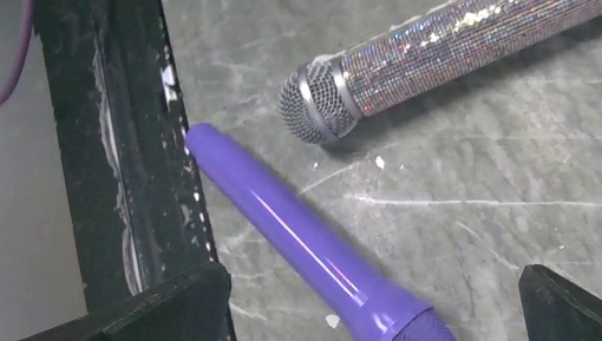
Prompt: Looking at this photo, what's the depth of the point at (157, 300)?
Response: 11.5 cm

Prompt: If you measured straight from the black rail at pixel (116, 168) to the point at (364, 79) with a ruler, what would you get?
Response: 22.4 cm

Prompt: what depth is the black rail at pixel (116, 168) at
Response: 42.9 cm

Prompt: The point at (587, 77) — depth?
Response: 28.3 cm

